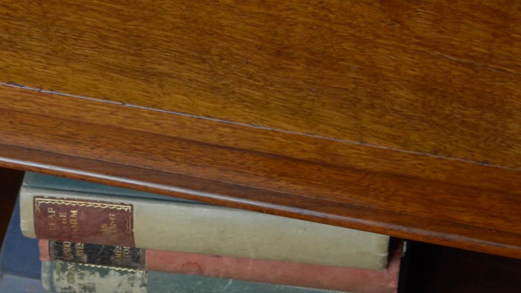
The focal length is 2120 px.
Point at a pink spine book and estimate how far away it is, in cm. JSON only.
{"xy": [259, 270], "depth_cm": 127.8}
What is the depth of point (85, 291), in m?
1.337
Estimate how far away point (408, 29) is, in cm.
115.5
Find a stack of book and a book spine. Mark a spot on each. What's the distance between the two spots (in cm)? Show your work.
Stack of book: at (198, 274), depth ≈ 129.6 cm
Book spine: at (189, 228), depth ≈ 125.7 cm
Difference in the image plane ≈ 3.3 cm
Depth difference = 129.6 − 125.7 = 3.9 cm
Distance = √(difference in the image plane² + depth difference²) = √(3.3² + 3.9²) = 5.1 cm
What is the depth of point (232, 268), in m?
1.282
